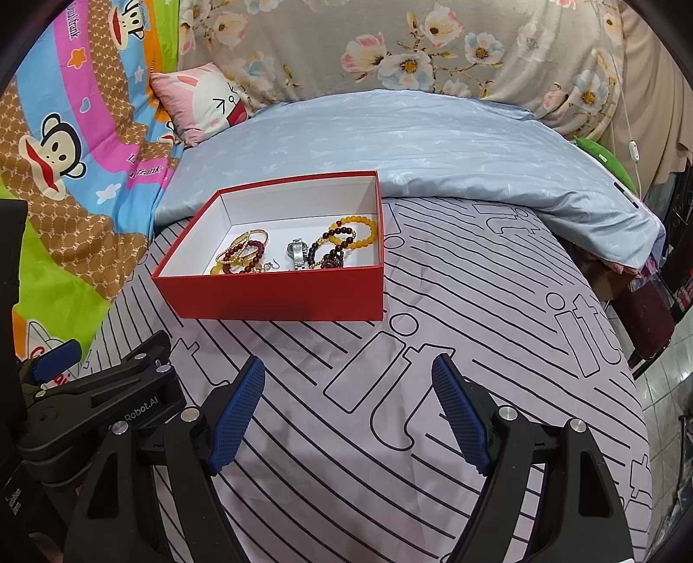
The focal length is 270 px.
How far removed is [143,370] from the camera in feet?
0.292

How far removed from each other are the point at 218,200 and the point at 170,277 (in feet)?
0.566

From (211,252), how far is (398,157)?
33.6 centimetres

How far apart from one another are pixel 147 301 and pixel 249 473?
10.36 inches

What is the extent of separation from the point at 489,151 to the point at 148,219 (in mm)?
696

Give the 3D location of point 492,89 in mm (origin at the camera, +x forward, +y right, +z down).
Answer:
(749, 596, -830)

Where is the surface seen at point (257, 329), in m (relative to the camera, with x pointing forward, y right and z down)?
(0.246, -0.086, 0.036)

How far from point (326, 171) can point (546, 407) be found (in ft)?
1.377

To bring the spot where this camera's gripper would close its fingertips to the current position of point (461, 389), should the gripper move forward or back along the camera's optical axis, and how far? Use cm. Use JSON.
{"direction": "back", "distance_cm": 4.8}

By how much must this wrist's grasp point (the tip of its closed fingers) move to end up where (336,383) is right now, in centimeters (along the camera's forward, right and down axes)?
(7.5, -1.0, 3.6)

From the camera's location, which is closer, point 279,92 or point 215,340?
point 215,340

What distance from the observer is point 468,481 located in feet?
0.459

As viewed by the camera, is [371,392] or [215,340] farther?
[215,340]

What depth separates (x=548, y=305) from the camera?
226 millimetres

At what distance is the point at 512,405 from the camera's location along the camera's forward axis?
6.72 inches

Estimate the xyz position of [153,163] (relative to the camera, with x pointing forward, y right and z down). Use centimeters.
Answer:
(47.8, -48.0, -31.5)

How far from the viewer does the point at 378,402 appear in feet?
0.626

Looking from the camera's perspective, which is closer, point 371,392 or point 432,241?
point 371,392

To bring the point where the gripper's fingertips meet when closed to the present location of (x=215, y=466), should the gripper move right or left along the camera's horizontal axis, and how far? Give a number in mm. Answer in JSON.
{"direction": "left", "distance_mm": 37}

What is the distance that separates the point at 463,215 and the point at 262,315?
11.47 inches

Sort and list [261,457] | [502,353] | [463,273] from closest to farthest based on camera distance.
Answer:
1. [261,457]
2. [502,353]
3. [463,273]

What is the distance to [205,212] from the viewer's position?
31.2 cm

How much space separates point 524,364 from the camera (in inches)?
7.50

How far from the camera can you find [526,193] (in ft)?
1.130

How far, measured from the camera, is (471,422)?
6.8 centimetres

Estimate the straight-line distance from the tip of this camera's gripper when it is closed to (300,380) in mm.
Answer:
96

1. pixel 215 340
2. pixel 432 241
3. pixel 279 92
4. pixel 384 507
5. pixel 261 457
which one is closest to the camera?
pixel 384 507
